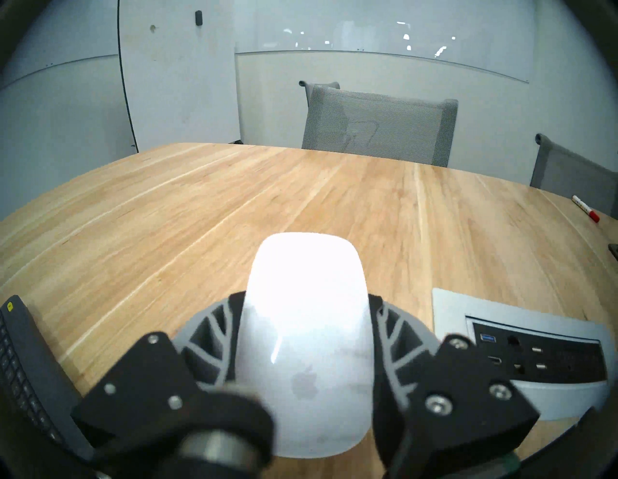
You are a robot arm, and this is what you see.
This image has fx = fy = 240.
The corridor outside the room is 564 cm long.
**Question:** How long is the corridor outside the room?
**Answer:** The corridor is 564 cm long.

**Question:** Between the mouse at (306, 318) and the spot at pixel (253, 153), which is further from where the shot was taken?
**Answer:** Between the mouse at (306, 318) and the spot at pixel (253, 153), the one that lies farther from the camera is the spot at pixel (253, 153).

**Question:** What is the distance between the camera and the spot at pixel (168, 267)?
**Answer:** From the viewpoint of this photo, the spot at pixel (168, 267) is 24.0 cm away.

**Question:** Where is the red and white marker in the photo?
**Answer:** The marker is on the wooden table, near its right edge.

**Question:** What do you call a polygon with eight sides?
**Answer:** An octagon

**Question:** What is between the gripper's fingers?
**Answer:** A white computer mouse

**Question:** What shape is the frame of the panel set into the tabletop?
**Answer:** The frame of the panel is rectangular.

